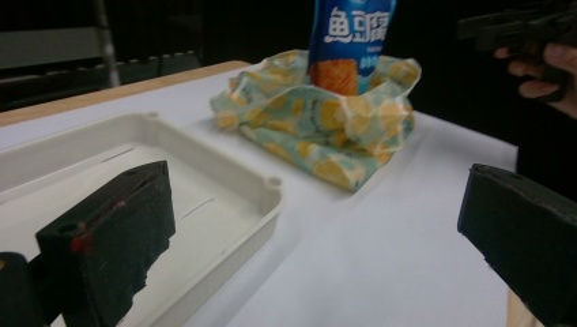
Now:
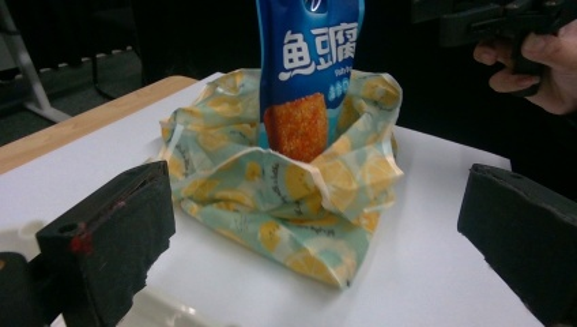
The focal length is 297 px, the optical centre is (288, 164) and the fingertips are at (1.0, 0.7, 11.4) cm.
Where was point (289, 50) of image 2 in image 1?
[334, 22]
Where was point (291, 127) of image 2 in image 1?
[329, 81]
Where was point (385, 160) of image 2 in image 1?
[396, 106]
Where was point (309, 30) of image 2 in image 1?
[351, 11]
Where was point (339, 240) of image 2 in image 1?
[355, 159]
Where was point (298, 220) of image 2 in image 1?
[326, 144]
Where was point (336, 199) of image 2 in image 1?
[355, 123]
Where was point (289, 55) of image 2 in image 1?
[333, 25]
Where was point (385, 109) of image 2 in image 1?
[406, 87]
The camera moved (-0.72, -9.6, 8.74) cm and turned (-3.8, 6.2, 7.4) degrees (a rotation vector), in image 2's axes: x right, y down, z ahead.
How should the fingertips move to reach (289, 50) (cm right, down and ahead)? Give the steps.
Same point in image 1: (334, 22)
Lens distortion: small
Without the rotation = (334, 22) rotated by (3.8, -6.2, -7.4) degrees = (282, -5)
Disparity in y = -5 - 50 = -55 px
Pixels from centre = -5 - 164 = -169 px
Depth = (focal length * move down - pixels from centre * move ahead) / disparity = (297 * (-9.6) - (-169) * 8.74) / (-55) = (-2851.2 - (-1477.06)) / (-55) = -1374.14 / (-55) = 25.0 cm
Right of the camera = (x - centre x) * depth / focal length = (289 - 288) * 25.0 / 297 = 0.1 cm
Down from the camera = (y - centre y) * depth / focal length = (50 - 164) * 25.0 / 297 = -9.6 cm
From the fingertips = (right, down, depth) - fingertips = (0.1, -9.6, 25.0) - (1.0, 0.7, 11.4) = (-0.9, -10.3, 13.6) cm
Would the fingertips close on that exact spot? no
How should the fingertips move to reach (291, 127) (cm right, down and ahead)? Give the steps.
Same point in image 1: (329, 81)
Lens distortion: small
Without the rotation = (329, 81) rotated by (3.8, -6.2, -7.4) degrees = (285, 57)
Disparity in y = 57 - 127 = -70 px
Pixels from centre = 57 - 164 = -107 px
Depth = (focal length * move down - pixels from centre * move ahead) / disparity = (297 * (-9.6) - (-107) * 8.74) / (-70) = (-2851.2 - (-935.18)) / (-70) = -1916.02 / (-70) = 27.4 cm
Right of the camera = (x - centre x) * depth / focal length = (291 - 288) * 27.4 / 297 = 0.3 cm
Down from the camera = (y - centre y) * depth / focal length = (127 - 164) * 27.4 / 297 = -3.4 cm
From the fingertips = (right, down, depth) - fingertips = (0.3, -3.4, 27.4) - (1.0, 0.7, 11.4) = (-0.7, -4.1, 16.0) cm
Would the fingertips close on that exact spot? no
